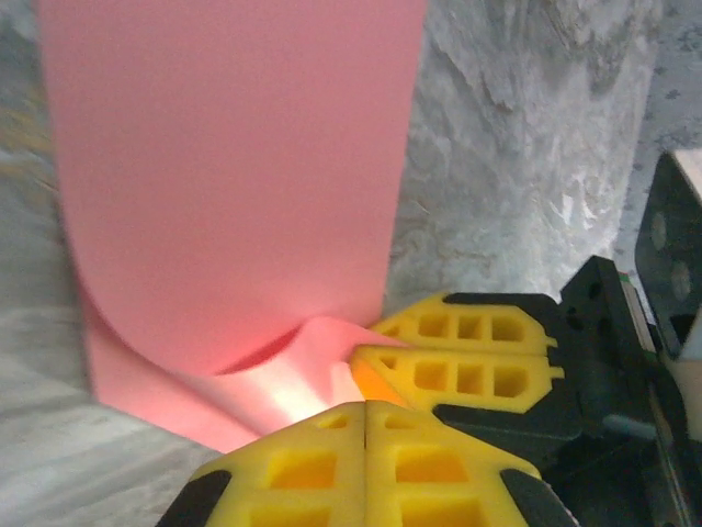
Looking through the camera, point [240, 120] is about 10.2 cm away.
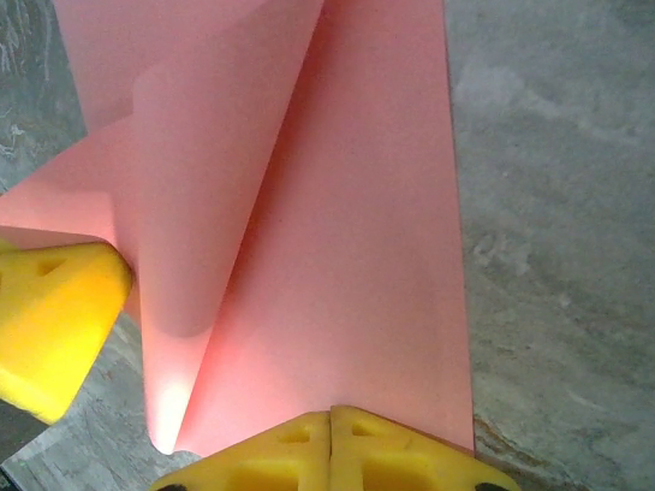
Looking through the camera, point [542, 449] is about 6.7 cm away.
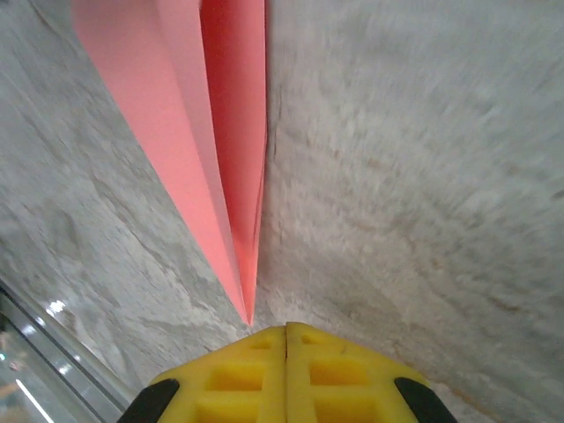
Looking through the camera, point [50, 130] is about 17.6 cm away.
